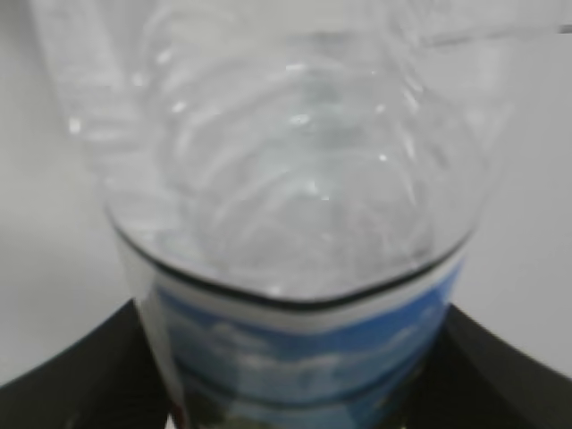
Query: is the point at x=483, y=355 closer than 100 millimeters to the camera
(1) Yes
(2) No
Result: 1
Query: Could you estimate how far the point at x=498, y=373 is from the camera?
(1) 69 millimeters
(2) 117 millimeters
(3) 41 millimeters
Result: 1
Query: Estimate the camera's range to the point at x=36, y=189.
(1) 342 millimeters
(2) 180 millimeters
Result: 2
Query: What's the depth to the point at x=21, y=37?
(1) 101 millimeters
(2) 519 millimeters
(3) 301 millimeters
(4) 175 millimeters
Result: 4
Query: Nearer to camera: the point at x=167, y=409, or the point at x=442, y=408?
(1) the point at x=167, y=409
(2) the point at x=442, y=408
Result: 2
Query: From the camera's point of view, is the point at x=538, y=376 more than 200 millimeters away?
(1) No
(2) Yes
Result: 1
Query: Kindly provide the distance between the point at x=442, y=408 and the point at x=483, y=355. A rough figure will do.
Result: 12 millimeters
